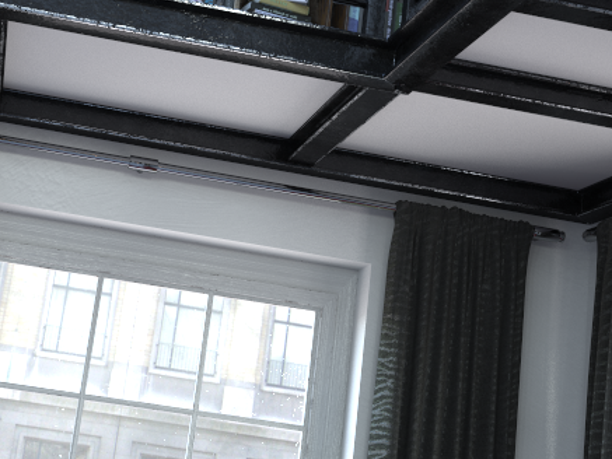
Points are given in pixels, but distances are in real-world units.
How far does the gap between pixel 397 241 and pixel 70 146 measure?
947mm

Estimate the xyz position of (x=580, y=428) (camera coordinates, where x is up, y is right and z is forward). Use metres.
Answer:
(-0.56, 0.77, 3.66)

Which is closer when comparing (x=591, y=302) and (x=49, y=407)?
(x=49, y=407)

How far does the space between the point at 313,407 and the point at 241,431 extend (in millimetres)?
212

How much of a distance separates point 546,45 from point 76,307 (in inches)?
62.5

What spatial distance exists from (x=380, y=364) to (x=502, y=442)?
38cm

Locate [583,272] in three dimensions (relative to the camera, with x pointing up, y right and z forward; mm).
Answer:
(-119, 808, 3740)

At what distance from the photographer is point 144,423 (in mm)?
3492

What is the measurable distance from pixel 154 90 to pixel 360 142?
2.01 ft

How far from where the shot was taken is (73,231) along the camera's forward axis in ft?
11.5

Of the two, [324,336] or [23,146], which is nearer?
[23,146]

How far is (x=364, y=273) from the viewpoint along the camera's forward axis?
3631mm

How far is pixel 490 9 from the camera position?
220 cm

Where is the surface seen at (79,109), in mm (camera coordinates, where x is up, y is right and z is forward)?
(328, -626, 3384)

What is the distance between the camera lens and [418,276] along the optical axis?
3.52 meters

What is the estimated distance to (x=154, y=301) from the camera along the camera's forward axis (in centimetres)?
355

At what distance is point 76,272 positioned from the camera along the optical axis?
3.49 metres

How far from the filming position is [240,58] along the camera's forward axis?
8.58 feet

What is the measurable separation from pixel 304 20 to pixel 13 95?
83 centimetres

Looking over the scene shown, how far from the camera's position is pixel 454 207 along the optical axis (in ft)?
11.7

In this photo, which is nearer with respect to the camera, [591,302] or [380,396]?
[380,396]
